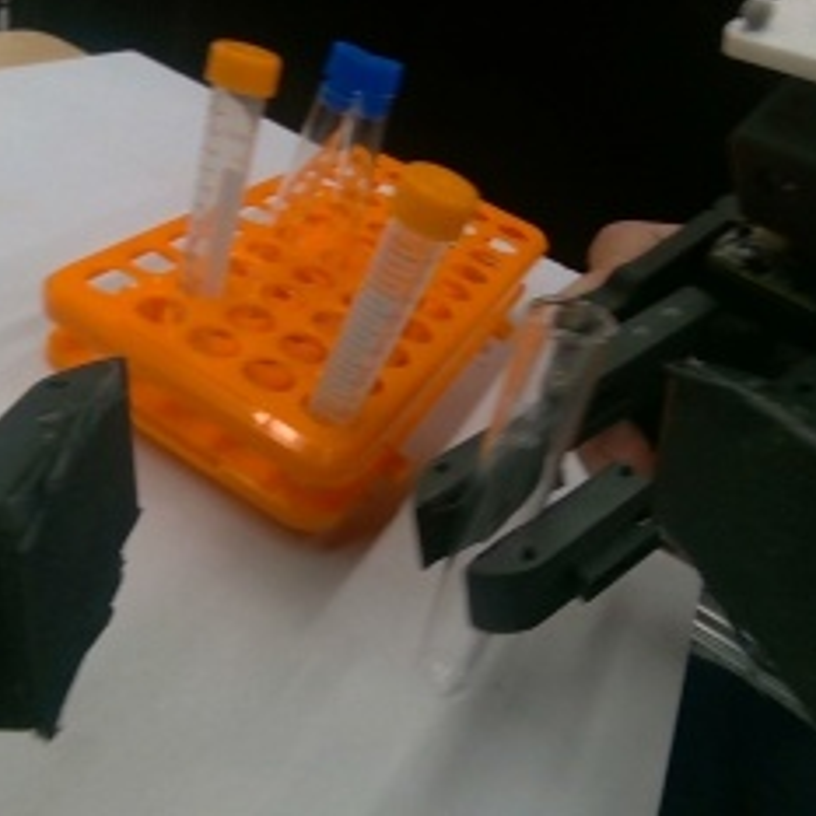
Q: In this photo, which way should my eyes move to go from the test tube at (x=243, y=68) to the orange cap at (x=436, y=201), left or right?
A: right
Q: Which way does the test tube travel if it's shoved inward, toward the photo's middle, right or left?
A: right
